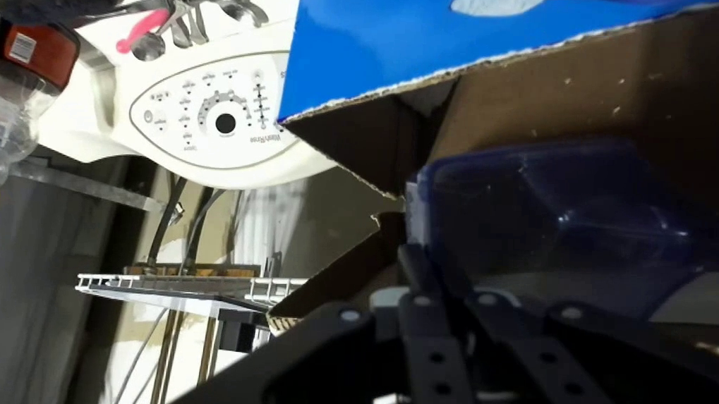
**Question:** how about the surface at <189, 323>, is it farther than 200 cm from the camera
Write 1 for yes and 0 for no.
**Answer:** 0

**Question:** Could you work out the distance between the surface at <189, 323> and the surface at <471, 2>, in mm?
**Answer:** About 945 mm apart.

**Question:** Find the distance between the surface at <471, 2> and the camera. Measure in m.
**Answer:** The depth is 0.208 m.

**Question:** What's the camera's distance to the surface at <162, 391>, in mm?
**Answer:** About 997 mm.

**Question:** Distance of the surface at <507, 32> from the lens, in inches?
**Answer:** The camera is 7.5 in from the surface at <507, 32>.

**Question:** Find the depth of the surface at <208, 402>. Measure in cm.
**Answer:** 8.9 cm, roughly.

